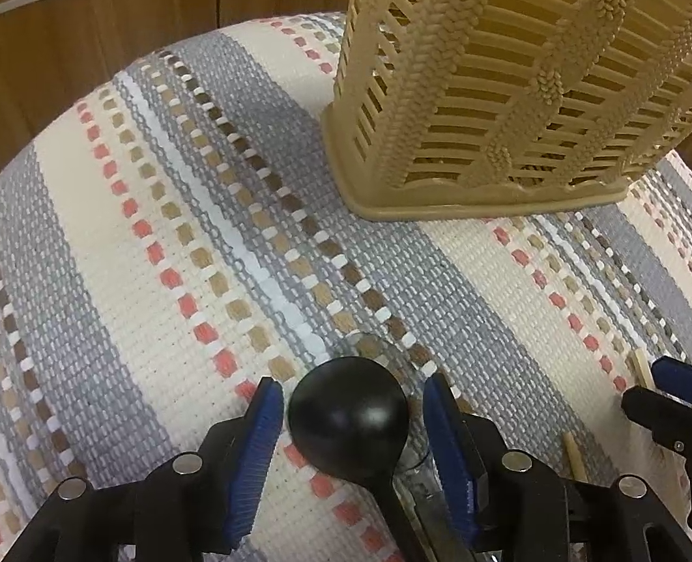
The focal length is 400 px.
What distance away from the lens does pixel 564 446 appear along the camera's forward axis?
5.32 inches

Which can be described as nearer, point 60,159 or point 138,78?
point 60,159

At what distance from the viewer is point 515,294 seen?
6.28 inches

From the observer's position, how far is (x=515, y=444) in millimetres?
133

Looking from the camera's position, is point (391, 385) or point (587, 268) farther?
point (587, 268)

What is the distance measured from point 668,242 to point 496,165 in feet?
0.533

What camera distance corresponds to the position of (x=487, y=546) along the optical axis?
0.218 ft

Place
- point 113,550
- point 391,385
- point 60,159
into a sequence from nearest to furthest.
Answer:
1. point 113,550
2. point 391,385
3. point 60,159

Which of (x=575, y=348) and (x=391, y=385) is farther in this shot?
(x=575, y=348)

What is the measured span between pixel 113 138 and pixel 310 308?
0.410 ft

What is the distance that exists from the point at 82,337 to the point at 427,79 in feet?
0.468

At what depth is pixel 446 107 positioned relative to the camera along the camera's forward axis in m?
0.110

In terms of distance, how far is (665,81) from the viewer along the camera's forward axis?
9.9 centimetres

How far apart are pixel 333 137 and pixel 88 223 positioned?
11.1 cm

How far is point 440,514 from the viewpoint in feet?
0.388

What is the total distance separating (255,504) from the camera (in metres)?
0.086

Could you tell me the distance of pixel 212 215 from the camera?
15.1cm

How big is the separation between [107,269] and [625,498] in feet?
0.572

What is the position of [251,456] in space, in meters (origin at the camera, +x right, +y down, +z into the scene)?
(-0.023, 0.041, 0.086)

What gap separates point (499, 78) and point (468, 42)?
19 millimetres

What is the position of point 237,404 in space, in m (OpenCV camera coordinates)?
(-0.036, 0.040, 0.125)

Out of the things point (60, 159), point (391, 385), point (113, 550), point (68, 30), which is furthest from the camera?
point (68, 30)

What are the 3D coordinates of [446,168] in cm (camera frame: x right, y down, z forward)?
(3.7, -4.2, 14.0)
